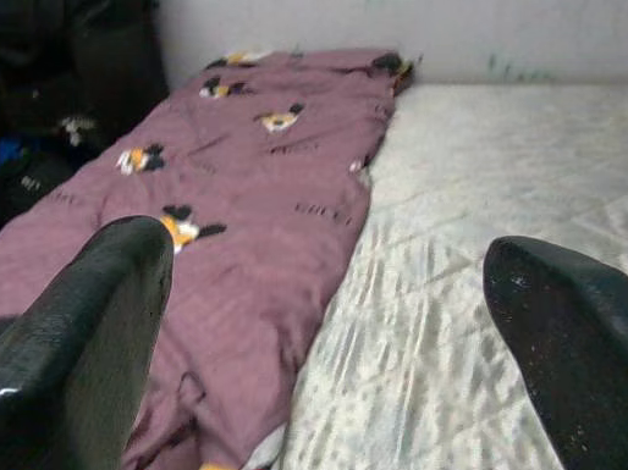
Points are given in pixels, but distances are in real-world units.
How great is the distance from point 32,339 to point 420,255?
676 mm

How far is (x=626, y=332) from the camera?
6.5 cm

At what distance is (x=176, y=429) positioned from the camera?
43.1cm

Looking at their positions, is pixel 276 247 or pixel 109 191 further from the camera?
pixel 109 191

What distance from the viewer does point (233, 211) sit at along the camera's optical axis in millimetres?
815

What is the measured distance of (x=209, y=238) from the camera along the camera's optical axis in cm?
75.7

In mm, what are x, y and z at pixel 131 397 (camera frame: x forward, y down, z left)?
(82, 27, 30)

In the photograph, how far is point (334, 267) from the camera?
683 mm

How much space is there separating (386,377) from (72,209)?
2.118 feet

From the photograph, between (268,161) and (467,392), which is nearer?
(467,392)

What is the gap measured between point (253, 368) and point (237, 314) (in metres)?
0.091

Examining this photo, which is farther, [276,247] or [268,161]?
[268,161]

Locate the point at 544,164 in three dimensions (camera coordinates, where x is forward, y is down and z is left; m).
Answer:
(0.903, -0.128, -0.415)

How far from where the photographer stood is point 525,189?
2.728ft

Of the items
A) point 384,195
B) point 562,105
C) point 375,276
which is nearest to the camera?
point 375,276

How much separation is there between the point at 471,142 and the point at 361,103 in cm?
27.2

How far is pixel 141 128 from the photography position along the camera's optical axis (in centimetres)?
114.1

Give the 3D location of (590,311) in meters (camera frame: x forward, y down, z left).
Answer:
(0.071, 0.011, -0.038)

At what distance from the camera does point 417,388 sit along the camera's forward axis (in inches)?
20.56

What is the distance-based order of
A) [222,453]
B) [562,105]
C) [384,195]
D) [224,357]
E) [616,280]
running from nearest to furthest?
[616,280] < [222,453] < [224,357] < [384,195] < [562,105]

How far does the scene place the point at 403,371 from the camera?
54.3 cm

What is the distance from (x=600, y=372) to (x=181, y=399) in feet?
1.481

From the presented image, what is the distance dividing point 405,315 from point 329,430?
17.9 centimetres
